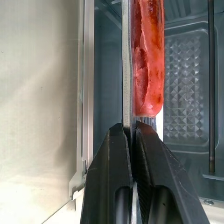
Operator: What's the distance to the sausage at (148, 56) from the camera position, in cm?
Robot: roughly 9 centimeters
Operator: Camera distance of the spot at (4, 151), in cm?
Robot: roughly 16 centimeters
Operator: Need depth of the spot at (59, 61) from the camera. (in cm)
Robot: roughly 25 centimeters
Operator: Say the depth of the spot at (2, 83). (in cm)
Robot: roughly 17 centimeters
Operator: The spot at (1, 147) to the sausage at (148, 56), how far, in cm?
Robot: roughly 15 centimeters
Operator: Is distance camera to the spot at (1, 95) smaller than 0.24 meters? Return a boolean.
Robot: true
